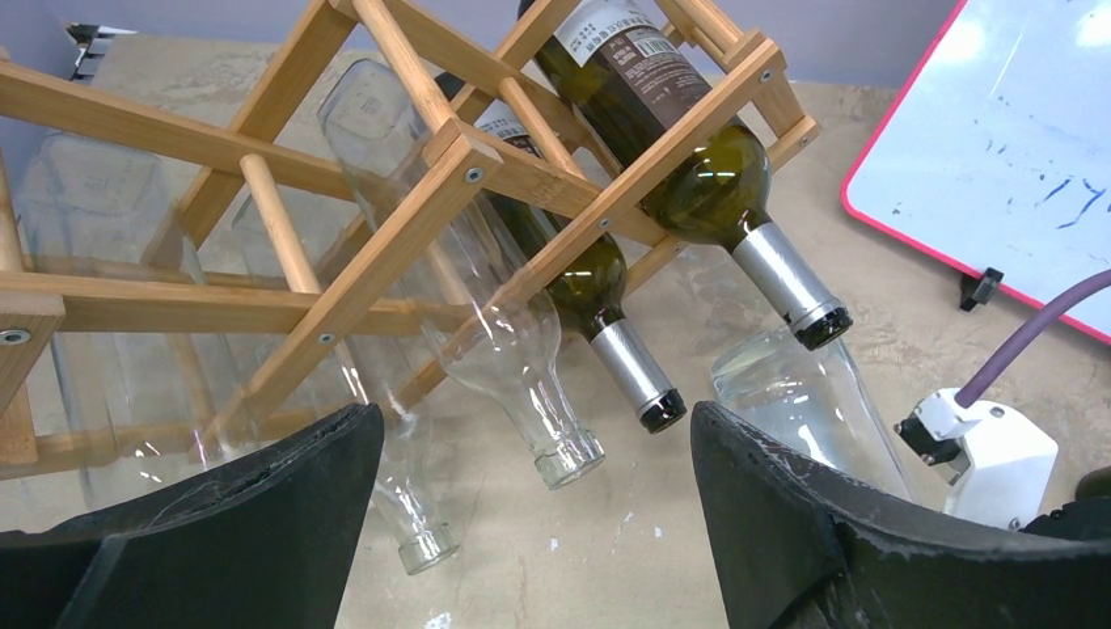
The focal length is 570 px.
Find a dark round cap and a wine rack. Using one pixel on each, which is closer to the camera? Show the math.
Dark round cap: pixel (664, 413), depth: about 33.2 cm
Wine rack: pixel (51, 302), depth: about 16.8 cm
Comparison: 16.8 < 33.2
Closer to the camera: wine rack
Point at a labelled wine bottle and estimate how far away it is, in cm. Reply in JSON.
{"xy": [588, 287], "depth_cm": 35.1}
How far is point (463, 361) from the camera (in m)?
0.263
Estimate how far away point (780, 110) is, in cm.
31.9
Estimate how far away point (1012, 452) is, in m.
0.276
